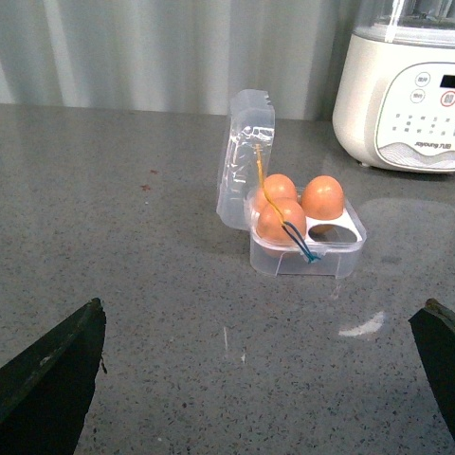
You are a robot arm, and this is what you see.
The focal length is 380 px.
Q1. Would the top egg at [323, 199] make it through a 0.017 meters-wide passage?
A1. no

